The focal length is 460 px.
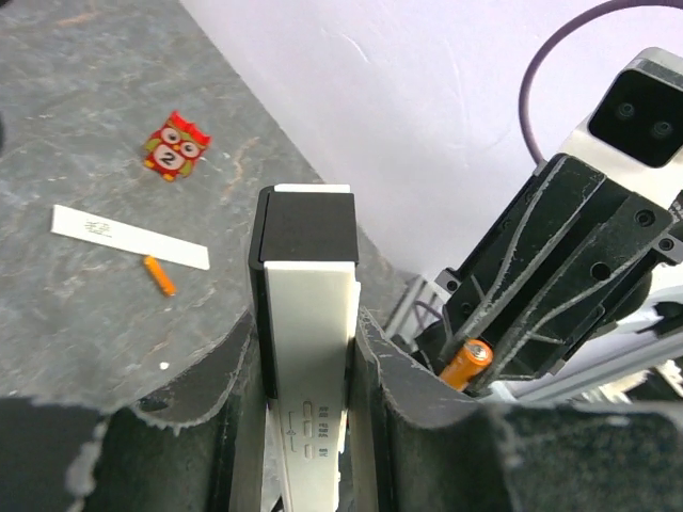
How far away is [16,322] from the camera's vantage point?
30.9cm

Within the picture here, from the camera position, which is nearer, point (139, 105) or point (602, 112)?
point (602, 112)

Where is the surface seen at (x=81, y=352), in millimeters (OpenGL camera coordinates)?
(-195, -73, -332)

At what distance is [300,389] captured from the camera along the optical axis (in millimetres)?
119

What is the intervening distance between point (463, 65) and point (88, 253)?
587 mm

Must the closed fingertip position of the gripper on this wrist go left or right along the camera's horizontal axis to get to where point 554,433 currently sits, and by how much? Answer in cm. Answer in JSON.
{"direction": "right", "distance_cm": 2.6}

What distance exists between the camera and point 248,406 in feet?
0.273

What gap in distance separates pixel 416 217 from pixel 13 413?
0.795 metres

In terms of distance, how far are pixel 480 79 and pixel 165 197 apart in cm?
49.5

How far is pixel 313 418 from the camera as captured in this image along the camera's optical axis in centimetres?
12.9

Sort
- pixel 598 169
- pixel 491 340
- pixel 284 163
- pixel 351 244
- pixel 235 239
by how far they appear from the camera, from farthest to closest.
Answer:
pixel 284 163 > pixel 235 239 > pixel 598 169 > pixel 491 340 > pixel 351 244

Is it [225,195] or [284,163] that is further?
[284,163]

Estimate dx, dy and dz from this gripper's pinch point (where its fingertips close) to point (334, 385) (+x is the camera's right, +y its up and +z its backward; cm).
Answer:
(0.9, -1.4, 3.0)

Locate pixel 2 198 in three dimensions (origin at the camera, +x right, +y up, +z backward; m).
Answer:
(-0.272, 0.046, -0.350)

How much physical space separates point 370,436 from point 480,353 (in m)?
0.106

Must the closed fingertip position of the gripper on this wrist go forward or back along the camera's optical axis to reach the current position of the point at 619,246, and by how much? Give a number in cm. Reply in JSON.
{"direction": "forward", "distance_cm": 6.2}

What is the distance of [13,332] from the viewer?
0.304 metres

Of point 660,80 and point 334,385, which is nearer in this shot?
point 334,385

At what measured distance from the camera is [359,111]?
777mm

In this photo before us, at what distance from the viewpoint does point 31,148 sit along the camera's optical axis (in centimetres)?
39.3

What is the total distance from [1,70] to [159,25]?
30.8cm

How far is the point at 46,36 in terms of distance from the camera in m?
0.482

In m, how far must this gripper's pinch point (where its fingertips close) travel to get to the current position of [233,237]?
0.401

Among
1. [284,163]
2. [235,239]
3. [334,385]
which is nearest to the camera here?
[334,385]

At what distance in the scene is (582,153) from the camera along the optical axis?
0.242 m

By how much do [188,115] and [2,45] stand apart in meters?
0.212

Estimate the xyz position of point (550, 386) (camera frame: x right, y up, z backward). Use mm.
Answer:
(304, -191, -686)
